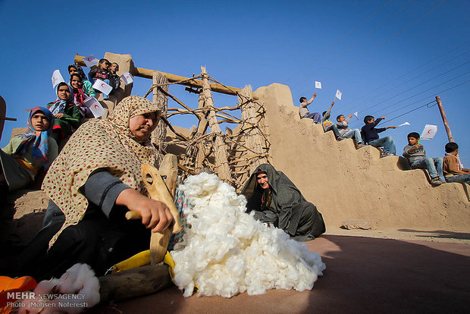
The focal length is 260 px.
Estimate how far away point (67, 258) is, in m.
1.027
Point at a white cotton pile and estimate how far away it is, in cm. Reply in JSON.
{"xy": [236, 247], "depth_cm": 111.4}
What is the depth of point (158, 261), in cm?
109.4
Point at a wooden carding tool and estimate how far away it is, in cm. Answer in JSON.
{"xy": [163, 197], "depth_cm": 103.9}
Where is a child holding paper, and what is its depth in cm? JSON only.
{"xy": [64, 112], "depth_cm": 263.0}
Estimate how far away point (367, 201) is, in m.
3.717
